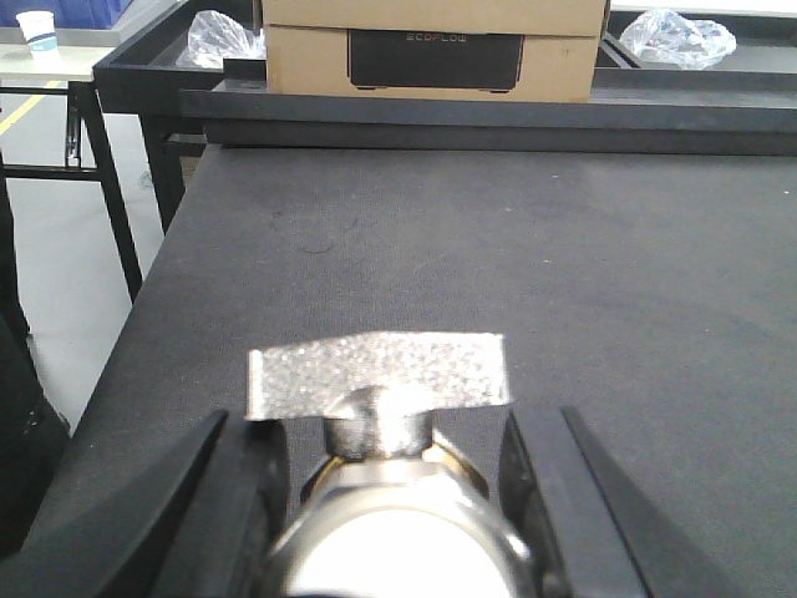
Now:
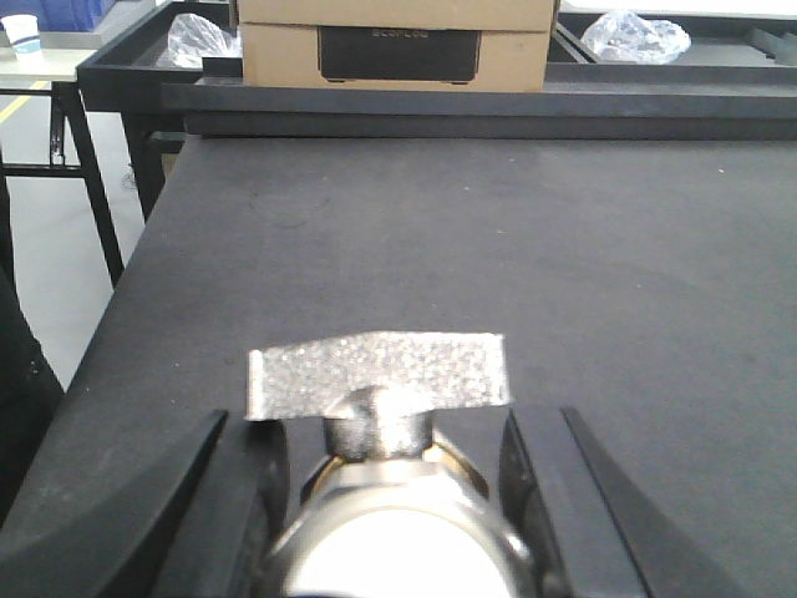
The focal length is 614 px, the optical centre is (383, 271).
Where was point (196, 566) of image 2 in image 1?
on the gripper
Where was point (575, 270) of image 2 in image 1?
[633, 309]
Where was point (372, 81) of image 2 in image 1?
[405, 89]
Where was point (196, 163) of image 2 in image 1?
[215, 176]
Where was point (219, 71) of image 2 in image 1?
[241, 74]
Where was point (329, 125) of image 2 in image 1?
[357, 135]
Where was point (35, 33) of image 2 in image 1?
[51, 29]
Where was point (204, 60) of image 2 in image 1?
[225, 61]
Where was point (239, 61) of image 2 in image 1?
[262, 64]
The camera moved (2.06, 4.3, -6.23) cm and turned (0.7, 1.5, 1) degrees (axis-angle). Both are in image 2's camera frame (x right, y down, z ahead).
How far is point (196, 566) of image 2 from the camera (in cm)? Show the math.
In image 1: it moves with the camera, so can't triangulate
Depth by eye ≈ 7.5 cm
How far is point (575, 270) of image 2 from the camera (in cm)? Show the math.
In image 1: (633, 309)
Lens distortion: small
Without the rotation = (633, 309) rotated by (-0.7, -1.5, -1) degrees = (615, 312)
Shift in y = 312 - 270 = 42 px
Pixels from centre = 312 - 271 = 41 px
Depth = (focal length * move down - pixels from centre * move ahead) / shift = (614 * 4.3 - 41 * (-6.23)) / 42 = (2640.2 - (-255.43)) / 42 = 2895.63 / 42 = 68.9 cm
